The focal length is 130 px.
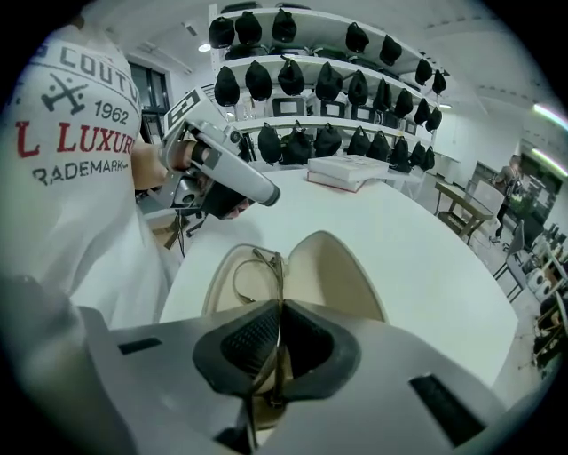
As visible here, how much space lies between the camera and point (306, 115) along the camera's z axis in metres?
0.820

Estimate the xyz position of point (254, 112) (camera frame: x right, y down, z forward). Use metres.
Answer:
(-0.196, -0.764, 0.685)

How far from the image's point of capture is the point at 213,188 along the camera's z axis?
16.5cm

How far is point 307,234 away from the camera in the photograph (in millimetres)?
232

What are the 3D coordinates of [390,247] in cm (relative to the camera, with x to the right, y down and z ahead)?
(18.0, 2.8, 19.5)

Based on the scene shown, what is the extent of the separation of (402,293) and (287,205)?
0.274 meters

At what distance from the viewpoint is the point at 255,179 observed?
0.419 ft

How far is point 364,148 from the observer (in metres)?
0.771

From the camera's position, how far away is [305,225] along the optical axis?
252 mm

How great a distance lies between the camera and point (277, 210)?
0.988 ft

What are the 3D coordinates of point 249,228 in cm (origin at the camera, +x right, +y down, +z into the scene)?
(-6.7, -0.5, 25.4)

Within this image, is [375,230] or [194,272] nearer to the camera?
[194,272]

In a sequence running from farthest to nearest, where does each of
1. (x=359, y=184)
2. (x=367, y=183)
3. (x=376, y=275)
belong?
(x=367, y=183), (x=359, y=184), (x=376, y=275)

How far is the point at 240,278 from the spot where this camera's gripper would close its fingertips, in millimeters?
73

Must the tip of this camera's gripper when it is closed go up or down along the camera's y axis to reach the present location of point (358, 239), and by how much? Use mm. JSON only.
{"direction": "up", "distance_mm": 39}

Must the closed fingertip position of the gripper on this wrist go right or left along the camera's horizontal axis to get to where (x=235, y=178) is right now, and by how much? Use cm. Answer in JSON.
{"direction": "left", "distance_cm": 4.3}

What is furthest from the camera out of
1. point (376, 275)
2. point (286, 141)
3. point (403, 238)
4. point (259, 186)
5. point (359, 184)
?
point (286, 141)

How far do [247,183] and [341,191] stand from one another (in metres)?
0.315

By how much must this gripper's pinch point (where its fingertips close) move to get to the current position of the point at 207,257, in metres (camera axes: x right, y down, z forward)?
(-0.120, -0.011, 0.093)

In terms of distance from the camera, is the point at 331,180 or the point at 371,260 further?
the point at 331,180

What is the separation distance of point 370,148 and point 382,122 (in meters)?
0.418

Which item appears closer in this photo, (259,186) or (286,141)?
(259,186)

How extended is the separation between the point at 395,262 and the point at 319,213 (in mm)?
169

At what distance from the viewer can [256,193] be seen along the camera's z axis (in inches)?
5.26

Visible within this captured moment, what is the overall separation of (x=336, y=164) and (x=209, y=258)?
14.80 inches

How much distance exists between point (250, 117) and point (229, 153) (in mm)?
882

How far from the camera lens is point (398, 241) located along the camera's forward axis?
0.202m
